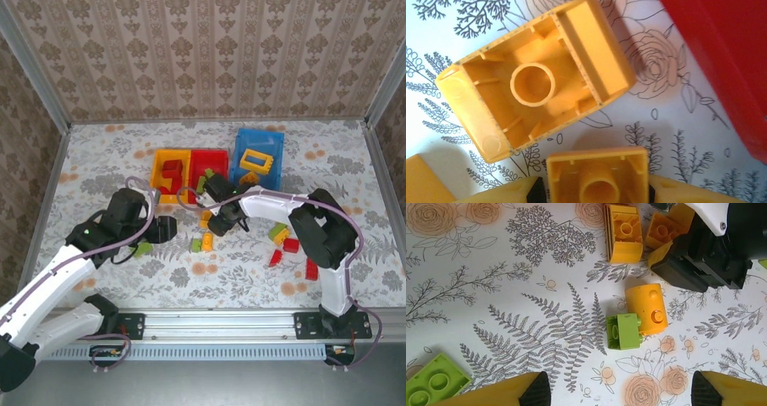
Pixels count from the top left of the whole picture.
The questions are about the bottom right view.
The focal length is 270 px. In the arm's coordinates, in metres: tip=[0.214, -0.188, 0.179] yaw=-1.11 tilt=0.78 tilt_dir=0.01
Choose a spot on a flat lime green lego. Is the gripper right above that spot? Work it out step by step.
Flat lime green lego: pixel (423, 386)
Spot straight below the gripper: (547, 363)
Offset right in the picture: about -0.091 m
Offset up in the picture: about -0.013 m
Picture right, in the arm's axes = (cos(yaw), sin(yaw)) = (cos(-1.11), sin(-1.11)) = (0.445, -0.896)
Picture up, in the arm's axes = (-sin(yaw), cos(yaw)) = (0.896, 0.445)
Move = offset right * picture right + offset up * picture up = -0.091 * (0.445, -0.896) + (-0.013) * (0.896, 0.445) = (-0.052, 0.076) m
Goal = tip + move = (0.214, -0.188) + (-0.052, 0.076) = (0.162, -0.112) m
Distance to move = sqrt((-0.052)^2 + 0.076^2) = 0.092 m
Lined up (within 0.02 m)? 0.092 >= 0.02, so no
